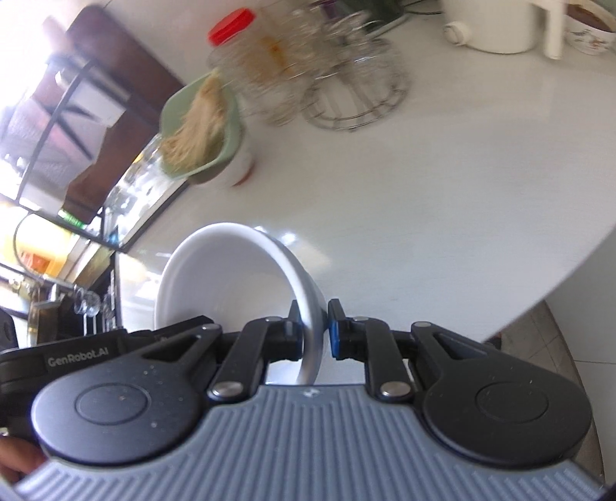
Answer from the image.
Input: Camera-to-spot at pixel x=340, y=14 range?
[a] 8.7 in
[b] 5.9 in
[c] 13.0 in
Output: c
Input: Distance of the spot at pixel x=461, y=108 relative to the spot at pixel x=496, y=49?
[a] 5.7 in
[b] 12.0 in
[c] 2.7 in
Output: a
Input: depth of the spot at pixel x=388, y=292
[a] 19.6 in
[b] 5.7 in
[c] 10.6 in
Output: c
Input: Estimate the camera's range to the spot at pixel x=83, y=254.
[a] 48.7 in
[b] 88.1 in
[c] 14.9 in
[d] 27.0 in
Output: d
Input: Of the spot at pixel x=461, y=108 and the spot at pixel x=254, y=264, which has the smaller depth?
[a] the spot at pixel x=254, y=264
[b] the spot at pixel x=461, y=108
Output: a
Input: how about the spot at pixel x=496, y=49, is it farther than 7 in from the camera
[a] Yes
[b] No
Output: a
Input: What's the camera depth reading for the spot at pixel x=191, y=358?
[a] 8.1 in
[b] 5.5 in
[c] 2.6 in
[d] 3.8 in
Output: c
